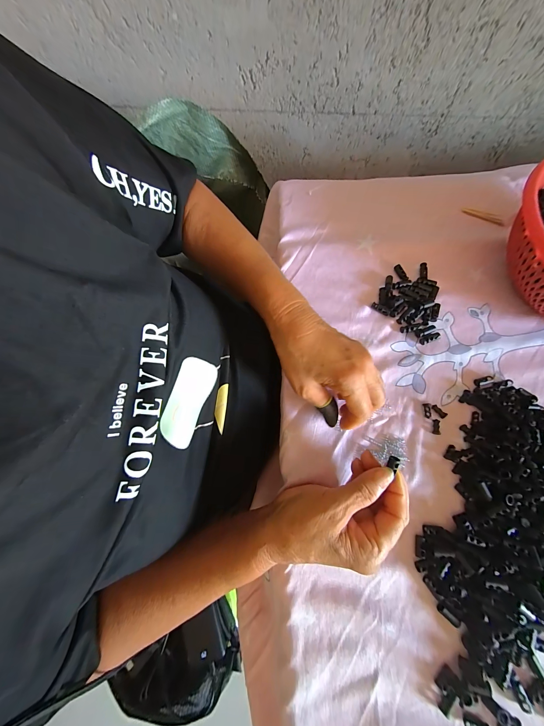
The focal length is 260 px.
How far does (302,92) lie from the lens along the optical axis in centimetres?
50.7

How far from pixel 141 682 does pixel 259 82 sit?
1.11 meters

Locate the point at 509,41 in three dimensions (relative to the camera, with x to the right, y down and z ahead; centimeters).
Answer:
(39.9, -54.0, 43.7)

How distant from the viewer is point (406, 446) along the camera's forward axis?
0.29 meters

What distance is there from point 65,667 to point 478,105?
1.01 m

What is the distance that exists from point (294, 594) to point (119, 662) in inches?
6.89

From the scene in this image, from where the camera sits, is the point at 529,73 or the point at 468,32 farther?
the point at 529,73

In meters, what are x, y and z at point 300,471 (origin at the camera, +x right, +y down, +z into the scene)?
(0.031, 0.116, 0.277)

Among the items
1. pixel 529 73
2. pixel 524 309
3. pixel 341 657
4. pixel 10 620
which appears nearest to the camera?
pixel 10 620

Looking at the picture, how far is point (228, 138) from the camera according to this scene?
0.45 metres

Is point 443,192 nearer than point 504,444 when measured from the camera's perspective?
No

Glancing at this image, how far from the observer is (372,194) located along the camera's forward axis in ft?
1.30

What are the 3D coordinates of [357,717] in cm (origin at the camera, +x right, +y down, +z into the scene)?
(7.3, 30.2, 22.1)

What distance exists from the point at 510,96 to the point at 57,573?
94.7cm

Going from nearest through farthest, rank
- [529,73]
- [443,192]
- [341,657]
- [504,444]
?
[341,657], [504,444], [443,192], [529,73]

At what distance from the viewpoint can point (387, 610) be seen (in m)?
0.24

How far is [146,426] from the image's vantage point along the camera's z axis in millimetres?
193

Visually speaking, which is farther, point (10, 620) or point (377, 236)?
point (377, 236)

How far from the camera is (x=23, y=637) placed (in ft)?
0.49

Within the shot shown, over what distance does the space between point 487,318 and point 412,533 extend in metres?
0.28

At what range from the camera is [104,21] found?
0.43m

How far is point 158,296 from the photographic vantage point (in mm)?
205

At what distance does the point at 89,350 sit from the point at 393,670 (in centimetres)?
36.5
